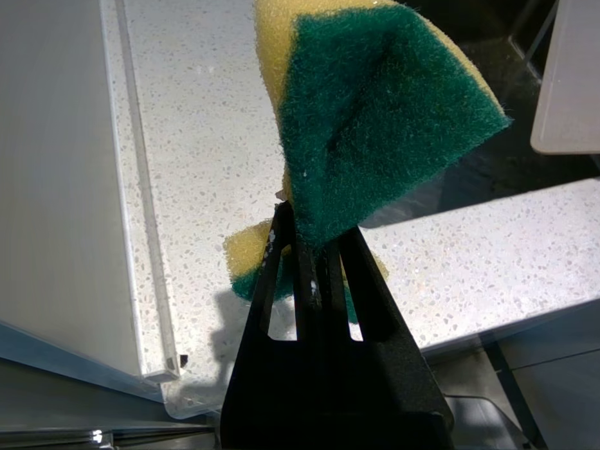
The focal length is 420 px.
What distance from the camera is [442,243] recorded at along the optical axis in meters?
0.34

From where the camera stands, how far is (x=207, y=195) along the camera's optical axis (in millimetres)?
347

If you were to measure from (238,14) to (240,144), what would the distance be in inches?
6.85

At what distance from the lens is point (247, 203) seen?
1.142 feet

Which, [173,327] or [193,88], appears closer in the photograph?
[173,327]

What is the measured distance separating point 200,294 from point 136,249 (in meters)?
0.06

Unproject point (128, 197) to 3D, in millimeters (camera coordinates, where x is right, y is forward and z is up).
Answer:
(-134, 319, 22)

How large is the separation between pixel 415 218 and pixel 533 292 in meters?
0.10

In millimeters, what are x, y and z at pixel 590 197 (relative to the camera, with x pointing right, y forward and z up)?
(251, 374, 24)

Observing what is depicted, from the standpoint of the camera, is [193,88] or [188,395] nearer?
[188,395]

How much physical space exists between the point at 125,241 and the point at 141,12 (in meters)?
0.28

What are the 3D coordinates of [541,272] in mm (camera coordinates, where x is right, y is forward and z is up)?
(189, 337, -38)

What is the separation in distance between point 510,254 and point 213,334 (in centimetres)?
24.1

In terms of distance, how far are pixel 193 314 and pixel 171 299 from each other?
0.067 feet

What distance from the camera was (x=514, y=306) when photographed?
0.32 metres

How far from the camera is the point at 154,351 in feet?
0.91

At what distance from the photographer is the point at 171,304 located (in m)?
0.30

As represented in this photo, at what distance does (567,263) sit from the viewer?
0.34 meters

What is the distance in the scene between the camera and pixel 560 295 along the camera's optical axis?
0.33 metres

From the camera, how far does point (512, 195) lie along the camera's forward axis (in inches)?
14.85

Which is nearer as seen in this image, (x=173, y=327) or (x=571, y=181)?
(x=173, y=327)
